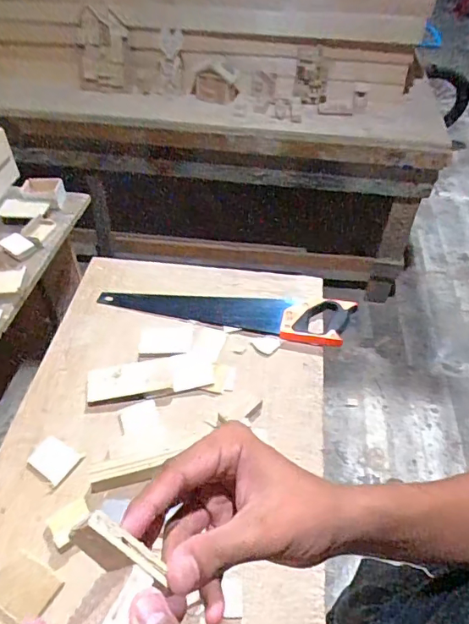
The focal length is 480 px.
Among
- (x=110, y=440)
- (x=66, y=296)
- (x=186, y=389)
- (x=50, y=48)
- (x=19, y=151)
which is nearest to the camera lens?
(x=110, y=440)

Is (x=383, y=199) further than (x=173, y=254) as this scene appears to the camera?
No

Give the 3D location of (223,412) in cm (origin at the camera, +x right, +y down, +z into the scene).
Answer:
(-1.8, 17.1, 81.5)

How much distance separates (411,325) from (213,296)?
1.197m

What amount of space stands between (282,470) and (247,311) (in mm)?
701

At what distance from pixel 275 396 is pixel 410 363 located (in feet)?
3.832

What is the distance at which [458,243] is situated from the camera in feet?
7.420

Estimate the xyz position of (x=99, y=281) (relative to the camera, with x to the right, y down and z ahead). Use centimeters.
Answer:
(-28.5, -6.3, 101.2)

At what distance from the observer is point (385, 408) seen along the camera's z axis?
1688 mm

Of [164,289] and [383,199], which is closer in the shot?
[164,289]

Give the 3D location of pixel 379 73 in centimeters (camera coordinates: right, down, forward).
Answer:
(47.3, -77.9, 156.2)

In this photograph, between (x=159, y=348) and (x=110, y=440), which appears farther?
(x=159, y=348)

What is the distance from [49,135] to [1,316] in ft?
3.193

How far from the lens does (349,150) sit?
1.512 metres

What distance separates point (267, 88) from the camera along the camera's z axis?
1.531 m

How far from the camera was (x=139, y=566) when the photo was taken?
221 millimetres

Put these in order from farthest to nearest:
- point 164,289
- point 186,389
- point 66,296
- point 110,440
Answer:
point 66,296, point 164,289, point 186,389, point 110,440

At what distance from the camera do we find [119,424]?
79.0cm

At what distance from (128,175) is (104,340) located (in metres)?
1.004

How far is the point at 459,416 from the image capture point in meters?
1.672

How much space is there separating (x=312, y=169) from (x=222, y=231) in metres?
0.513

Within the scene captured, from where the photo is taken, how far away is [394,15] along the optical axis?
1456 millimetres

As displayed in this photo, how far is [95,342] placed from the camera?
0.908m
